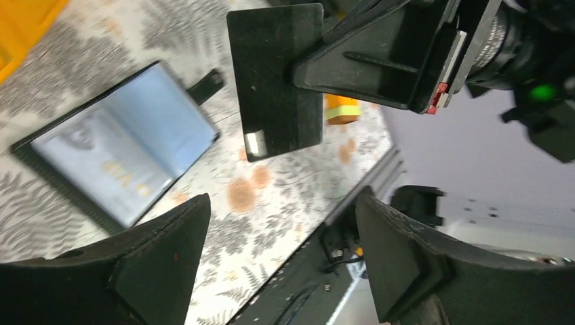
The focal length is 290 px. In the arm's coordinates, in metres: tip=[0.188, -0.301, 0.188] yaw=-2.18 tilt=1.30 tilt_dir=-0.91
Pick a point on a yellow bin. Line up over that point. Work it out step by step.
Yellow bin: at (28, 16)
Spot straight below the gripper: (142, 224)
Gap right in the picture: about -0.112 m
Gap up in the picture: about 0.129 m
Picture right, in the arm's axes = (cos(yaw), sin(yaw)) = (cos(-2.18), sin(-2.18)) = (-0.572, -0.820)
Picture up, in the arm's axes = (-sin(yaw), cos(yaw)) = (0.820, -0.572)
Move = gap right * picture right + gap up * picture up = -0.112 * (-0.572, -0.820) + 0.129 * (0.820, -0.572) = (0.170, 0.018) m
Goal = tip + move = (0.188, -0.301) + (0.170, 0.018) = (0.358, -0.283) m
Length of the move = sqrt(0.170^2 + 0.018^2) = 0.171 m
Lined up already (within 0.02 m)? 0.171 >= 0.02, so no
